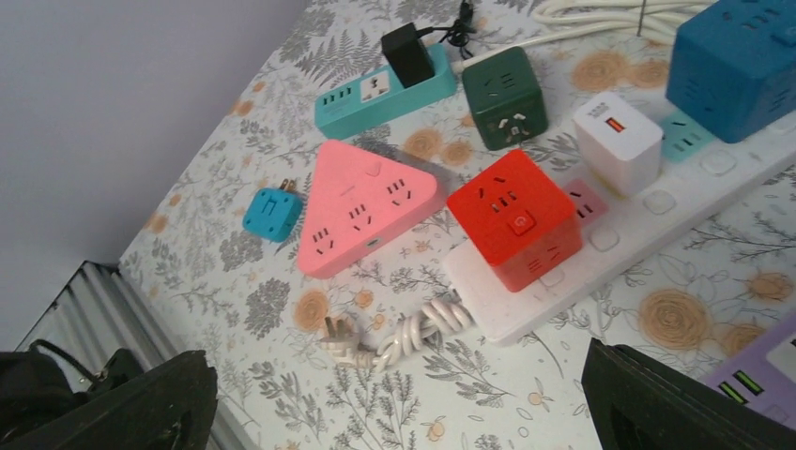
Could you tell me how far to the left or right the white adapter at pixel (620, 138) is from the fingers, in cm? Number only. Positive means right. 12.5
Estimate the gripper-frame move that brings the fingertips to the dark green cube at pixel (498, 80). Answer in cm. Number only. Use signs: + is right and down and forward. [7.1, -4.1, 27.6]
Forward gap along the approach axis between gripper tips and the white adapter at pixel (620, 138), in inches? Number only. 6.7
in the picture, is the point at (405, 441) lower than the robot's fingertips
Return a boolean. True
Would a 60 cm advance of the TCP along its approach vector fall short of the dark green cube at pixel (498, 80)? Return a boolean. False
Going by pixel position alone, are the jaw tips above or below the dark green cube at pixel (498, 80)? Below
